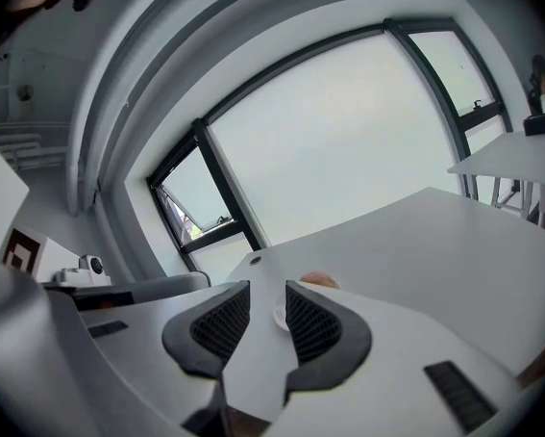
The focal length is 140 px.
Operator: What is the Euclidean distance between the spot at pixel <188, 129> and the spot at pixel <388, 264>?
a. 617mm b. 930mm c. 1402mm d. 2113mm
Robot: c.
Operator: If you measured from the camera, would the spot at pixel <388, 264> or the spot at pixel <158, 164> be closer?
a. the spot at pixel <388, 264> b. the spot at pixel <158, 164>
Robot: a.
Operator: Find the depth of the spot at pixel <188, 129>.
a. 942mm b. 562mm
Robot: a.
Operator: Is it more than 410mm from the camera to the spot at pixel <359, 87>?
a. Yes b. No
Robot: a.
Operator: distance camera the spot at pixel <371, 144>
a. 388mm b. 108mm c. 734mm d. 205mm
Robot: c.
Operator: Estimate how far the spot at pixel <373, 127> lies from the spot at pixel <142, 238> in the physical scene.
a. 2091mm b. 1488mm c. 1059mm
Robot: a.
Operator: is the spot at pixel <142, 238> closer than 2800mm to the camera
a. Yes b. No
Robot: a.
